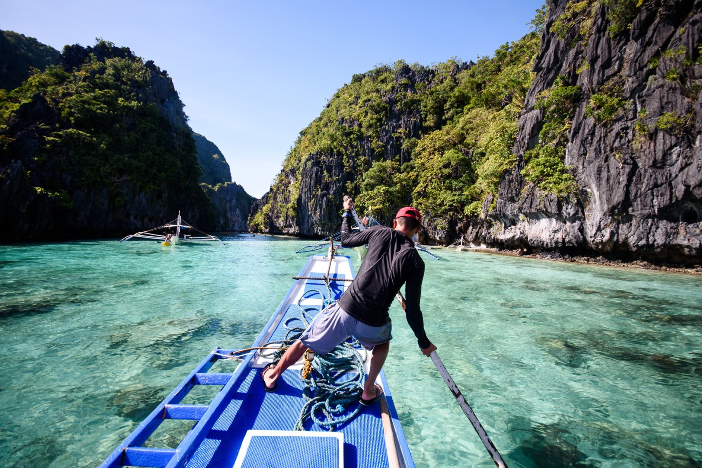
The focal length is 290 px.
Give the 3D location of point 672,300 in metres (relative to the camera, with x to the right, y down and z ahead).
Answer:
(9.03, 1.86, 8.12)

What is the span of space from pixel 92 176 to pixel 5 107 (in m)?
8.42

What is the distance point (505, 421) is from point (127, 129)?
45.6 meters

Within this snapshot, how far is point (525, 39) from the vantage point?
96.4 ft

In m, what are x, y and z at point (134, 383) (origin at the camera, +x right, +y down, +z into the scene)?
(-2.56, 1.76, 3.41)

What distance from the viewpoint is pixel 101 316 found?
5734 millimetres

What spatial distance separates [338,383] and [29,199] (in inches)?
1180

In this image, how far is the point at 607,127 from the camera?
14.4m

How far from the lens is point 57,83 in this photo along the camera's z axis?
33031 millimetres

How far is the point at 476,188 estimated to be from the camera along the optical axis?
26.0m

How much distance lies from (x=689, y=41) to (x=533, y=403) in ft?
57.6

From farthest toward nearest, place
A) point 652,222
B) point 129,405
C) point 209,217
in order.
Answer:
point 209,217 → point 652,222 → point 129,405

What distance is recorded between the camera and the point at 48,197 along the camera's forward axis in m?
22.8

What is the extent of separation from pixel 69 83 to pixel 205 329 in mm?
44928

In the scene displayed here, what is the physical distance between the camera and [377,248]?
222 centimetres

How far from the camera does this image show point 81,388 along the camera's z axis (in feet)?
10.7

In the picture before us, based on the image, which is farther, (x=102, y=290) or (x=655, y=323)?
(x=102, y=290)

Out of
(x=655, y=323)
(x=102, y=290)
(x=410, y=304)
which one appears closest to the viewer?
(x=410, y=304)

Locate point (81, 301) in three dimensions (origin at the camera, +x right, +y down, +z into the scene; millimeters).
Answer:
(-6238, 1558, 6688)

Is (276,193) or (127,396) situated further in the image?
(276,193)

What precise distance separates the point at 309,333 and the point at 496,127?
2627 cm

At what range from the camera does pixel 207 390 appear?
3.28 m

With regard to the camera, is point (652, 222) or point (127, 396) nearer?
point (127, 396)
